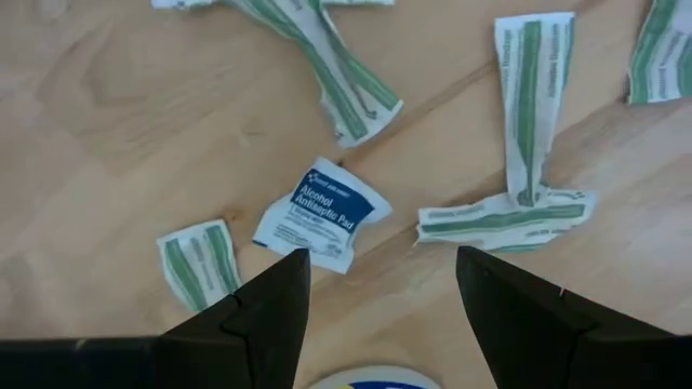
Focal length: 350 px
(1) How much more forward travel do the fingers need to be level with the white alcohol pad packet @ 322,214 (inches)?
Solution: 2.1
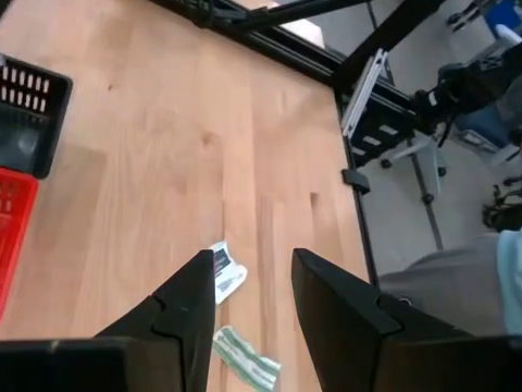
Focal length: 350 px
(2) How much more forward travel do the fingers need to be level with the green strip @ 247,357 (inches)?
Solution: 6.9
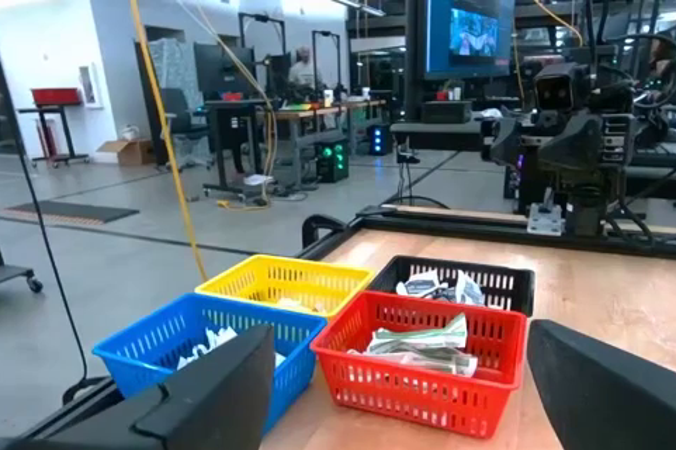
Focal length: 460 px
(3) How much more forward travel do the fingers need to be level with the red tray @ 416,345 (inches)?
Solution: 8.7
